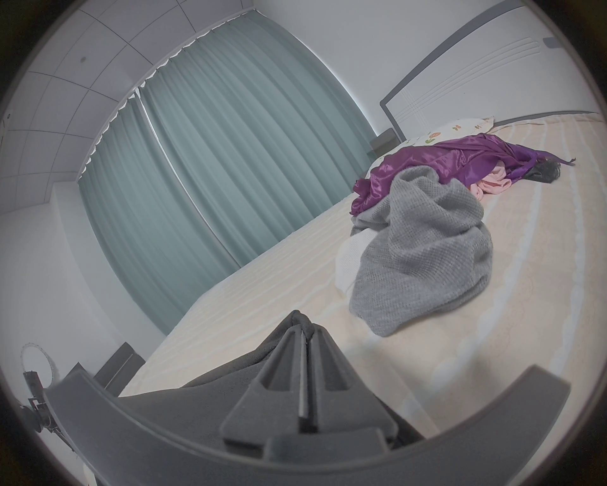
measured distance the spot at <173, 181> to the spot at <191, 289> (centimetres): 108.1
depth of the spot at <191, 289> (centimetres): 146.5
the spot at <241, 283>/the spot at <366, 151> farther from lens: spot at <366, 151>
depth at the spot at <173, 181> (centimetres): 120.0
the spot at <180, 370> camera range (centimetres): 28.6
